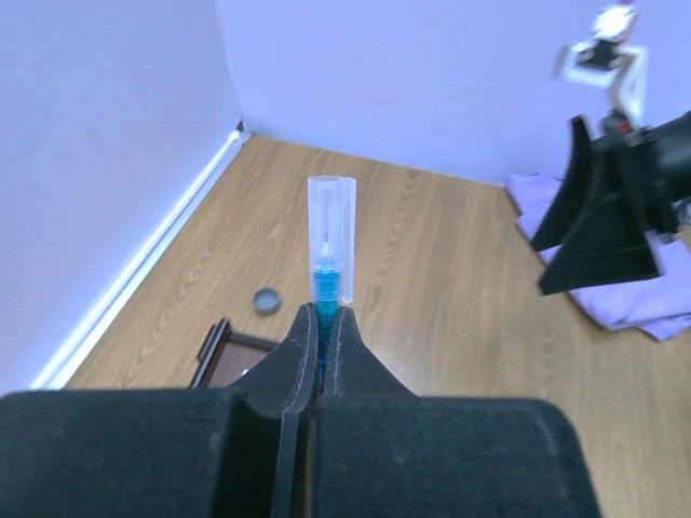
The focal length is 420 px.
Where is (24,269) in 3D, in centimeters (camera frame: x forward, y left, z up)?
(43.7, 33.9, -0.5)

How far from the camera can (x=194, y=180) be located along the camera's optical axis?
2.235 ft

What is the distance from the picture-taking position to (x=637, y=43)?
50.9 centimetres

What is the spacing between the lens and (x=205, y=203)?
2.122 feet

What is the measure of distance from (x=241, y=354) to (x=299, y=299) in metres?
0.191

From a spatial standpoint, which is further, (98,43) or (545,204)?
(545,204)

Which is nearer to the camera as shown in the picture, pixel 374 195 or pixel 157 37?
pixel 157 37

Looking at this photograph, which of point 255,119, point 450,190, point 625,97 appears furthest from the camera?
point 255,119

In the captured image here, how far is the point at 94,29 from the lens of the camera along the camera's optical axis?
44.6cm

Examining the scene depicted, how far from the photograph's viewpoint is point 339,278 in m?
0.138

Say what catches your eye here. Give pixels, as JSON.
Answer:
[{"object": "clear cap", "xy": [328, 242]}]

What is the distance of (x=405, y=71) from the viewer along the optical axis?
625 mm

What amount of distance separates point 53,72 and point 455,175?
576 millimetres

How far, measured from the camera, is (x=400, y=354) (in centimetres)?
49.5

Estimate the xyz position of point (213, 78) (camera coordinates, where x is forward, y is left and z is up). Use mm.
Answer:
(666, 214, 295)

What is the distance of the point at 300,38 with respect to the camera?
632 mm

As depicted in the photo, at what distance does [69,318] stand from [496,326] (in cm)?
51.9

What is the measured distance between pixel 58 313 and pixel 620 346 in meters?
0.665
